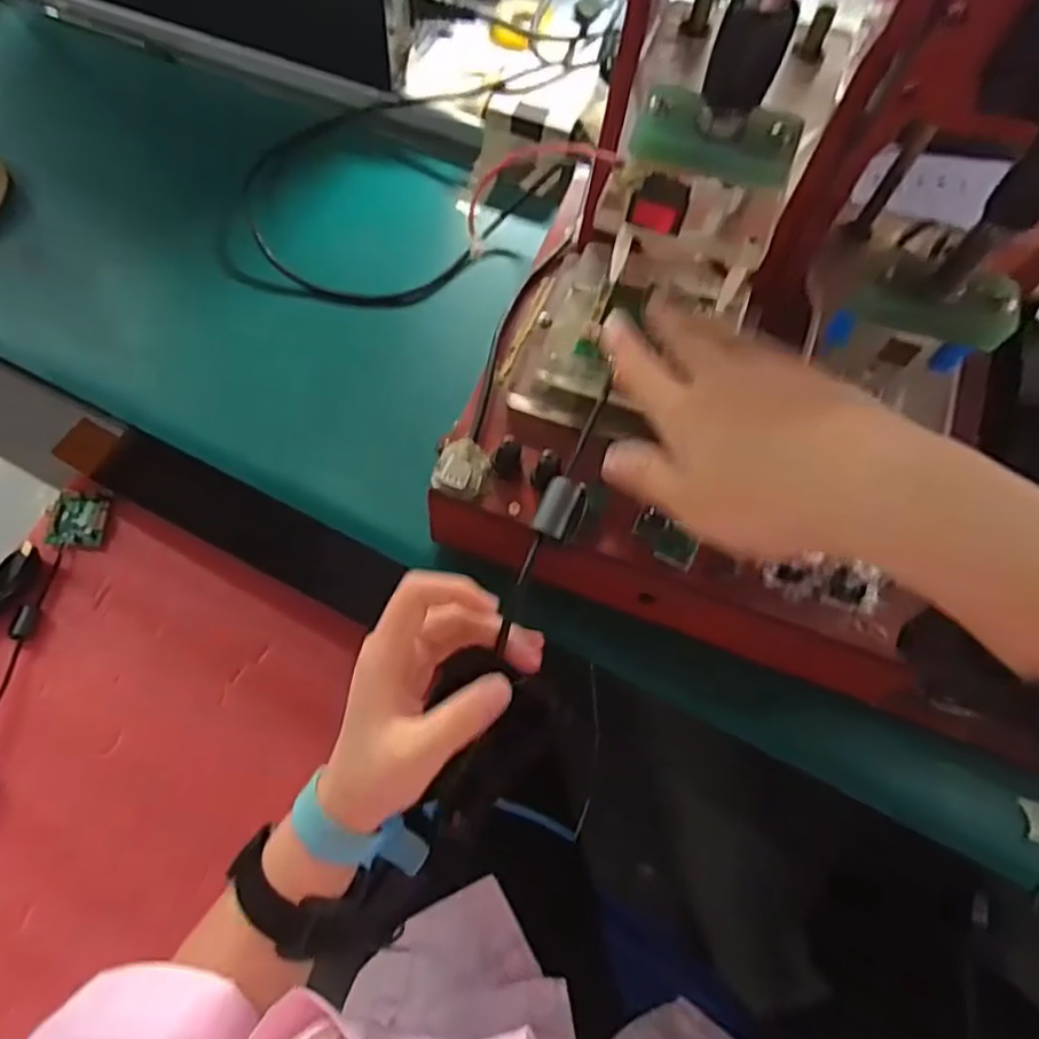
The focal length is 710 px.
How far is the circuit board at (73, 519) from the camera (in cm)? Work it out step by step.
Edge pixels: (48, 519), (109, 519)
True span ≈ 6.1 cm
Span in the image = 109 − 48 = 61 px
Distance from the camera = focal length × true span / span in the image = 710 × 6.1 / 61 = 71.0 cm
